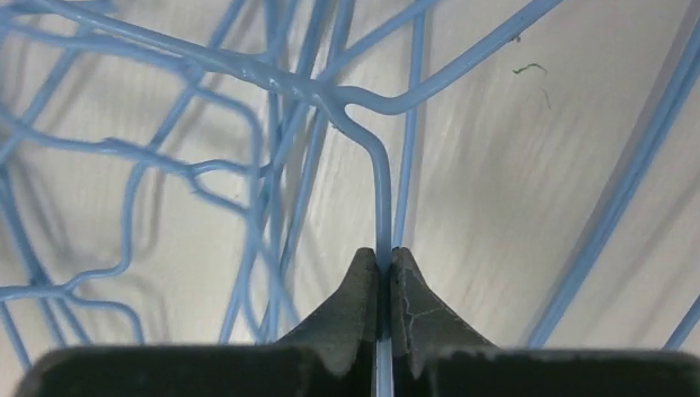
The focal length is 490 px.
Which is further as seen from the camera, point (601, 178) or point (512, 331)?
point (512, 331)

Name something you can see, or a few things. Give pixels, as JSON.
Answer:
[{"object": "hanger", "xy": [383, 200]}]

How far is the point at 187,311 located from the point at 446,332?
16.4cm

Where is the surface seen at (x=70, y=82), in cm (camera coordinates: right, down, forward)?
(-10.6, -4.4, 19.3)

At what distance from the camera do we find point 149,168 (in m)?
0.198

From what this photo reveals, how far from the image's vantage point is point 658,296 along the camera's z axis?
0.559ft

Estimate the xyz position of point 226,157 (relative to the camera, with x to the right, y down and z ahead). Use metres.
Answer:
(-0.047, -0.016, 0.189)

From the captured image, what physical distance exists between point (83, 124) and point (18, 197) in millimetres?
50

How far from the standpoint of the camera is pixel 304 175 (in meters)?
0.185

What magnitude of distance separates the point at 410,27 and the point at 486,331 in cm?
11.9

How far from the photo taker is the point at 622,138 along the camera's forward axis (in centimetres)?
15.5

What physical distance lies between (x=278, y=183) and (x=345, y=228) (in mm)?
31

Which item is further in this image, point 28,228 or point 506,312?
point 28,228

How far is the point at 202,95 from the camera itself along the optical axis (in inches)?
7.21

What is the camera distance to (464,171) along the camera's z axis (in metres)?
0.171

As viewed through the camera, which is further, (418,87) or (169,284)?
(169,284)

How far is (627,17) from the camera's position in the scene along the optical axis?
0.470ft

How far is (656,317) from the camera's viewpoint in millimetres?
173
